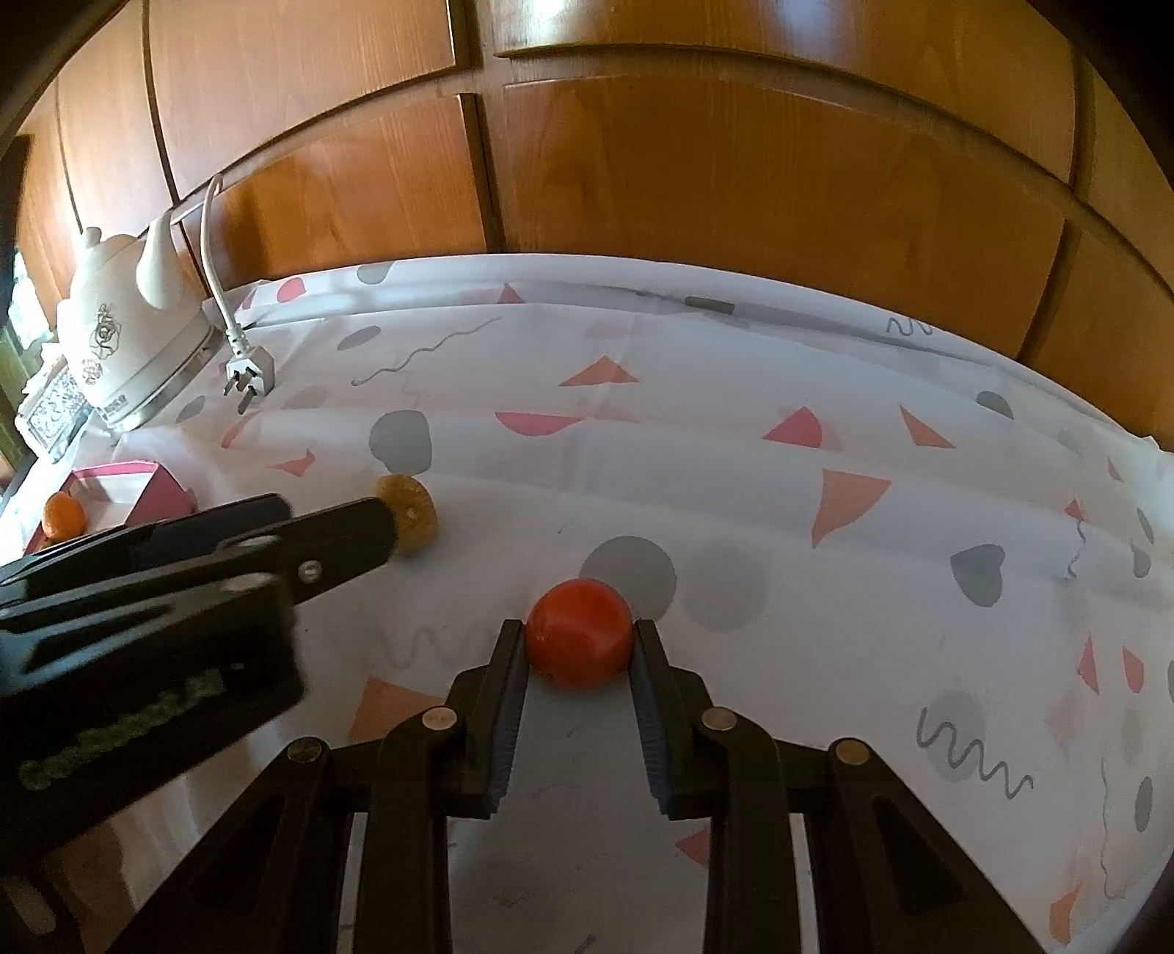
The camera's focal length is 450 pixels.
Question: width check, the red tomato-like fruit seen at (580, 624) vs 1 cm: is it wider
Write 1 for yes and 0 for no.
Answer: 1

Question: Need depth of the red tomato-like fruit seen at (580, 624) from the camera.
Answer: I'd estimate 108 mm.

